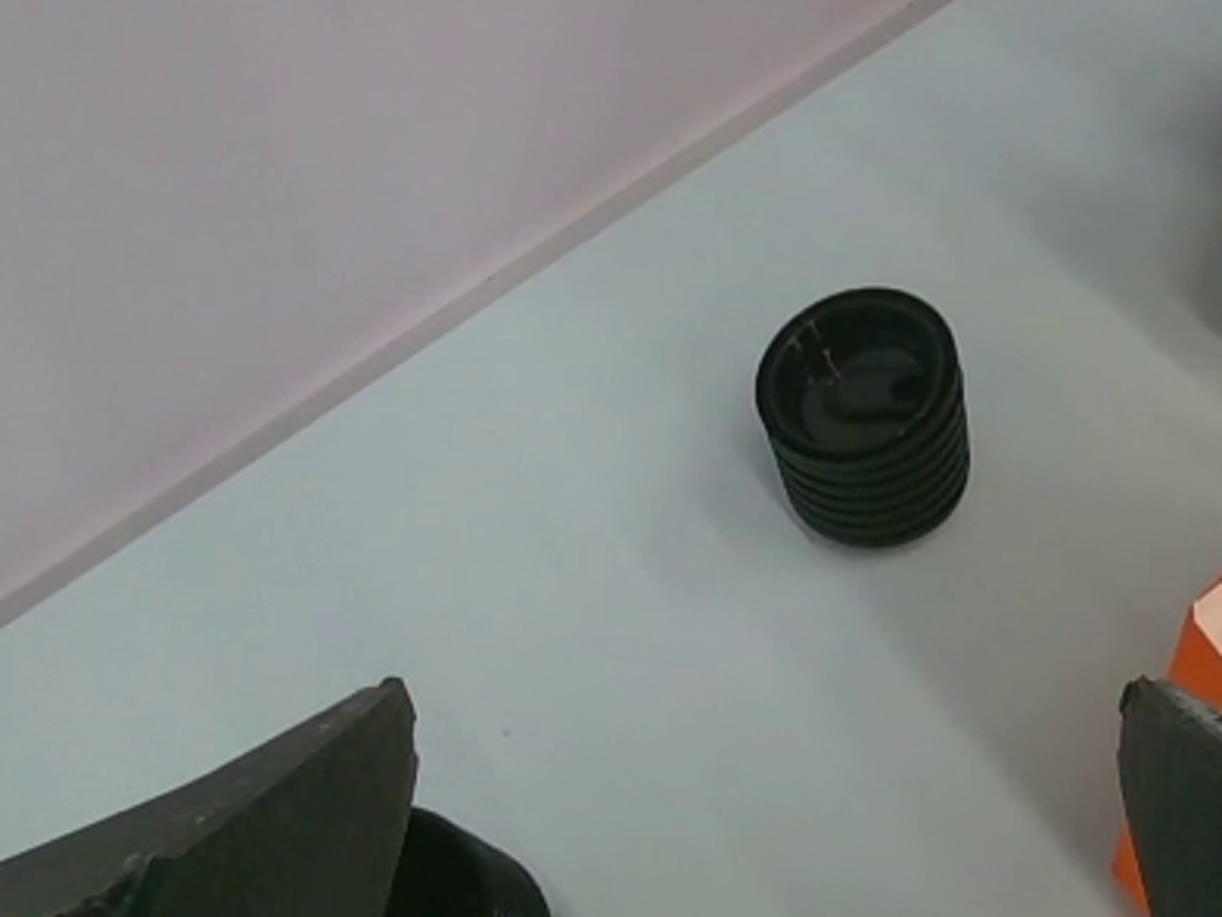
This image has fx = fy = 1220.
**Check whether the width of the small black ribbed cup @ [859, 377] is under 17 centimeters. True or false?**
true

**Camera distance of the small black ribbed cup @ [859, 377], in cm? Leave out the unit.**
54.8

